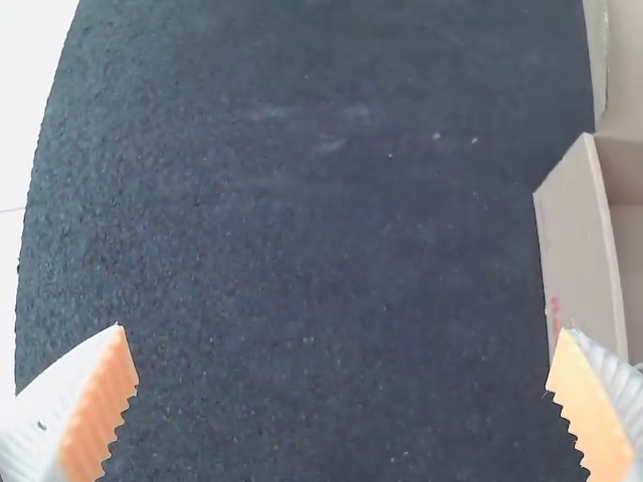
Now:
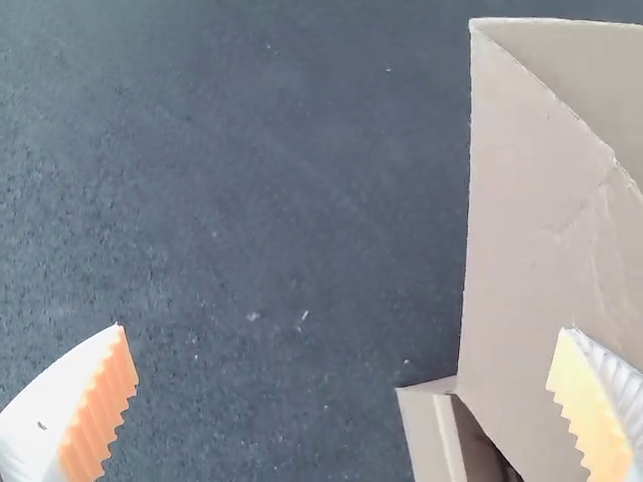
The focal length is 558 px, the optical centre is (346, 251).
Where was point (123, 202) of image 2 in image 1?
[336, 51]
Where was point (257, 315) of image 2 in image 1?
[439, 135]
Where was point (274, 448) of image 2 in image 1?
[446, 231]
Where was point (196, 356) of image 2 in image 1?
[390, 155]
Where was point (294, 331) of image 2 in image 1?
[466, 150]
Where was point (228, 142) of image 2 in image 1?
[418, 29]
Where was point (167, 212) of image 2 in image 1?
[372, 62]
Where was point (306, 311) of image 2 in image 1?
[475, 138]
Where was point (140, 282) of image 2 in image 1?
[348, 101]
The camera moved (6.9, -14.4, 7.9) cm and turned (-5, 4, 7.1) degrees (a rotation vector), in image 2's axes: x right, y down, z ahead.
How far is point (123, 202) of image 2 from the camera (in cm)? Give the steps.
Match in image 1: (336, 51)
Lens distortion: too large to triangulate
Estimated depth ≈ 27.9 cm
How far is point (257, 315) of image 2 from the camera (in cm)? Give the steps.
Match in image 1: (439, 135)
Lens distortion: small
Corrected for the turn = (439, 135) rotated by (5, -4, -7.1) degrees = (383, 76)
Parallax in y = 76 - 315 = -239 px
Pixels from centre = 76 - 251 = -175 px
Depth = (focal length × move down - pixels from centre × move ahead) / parallax = (558 × (-14.4) - (-175) × 7.9) / (-239) = (-8035.2 - (-1382.5)) / (-239) = -6652.7 / (-239) = 27.8 cm
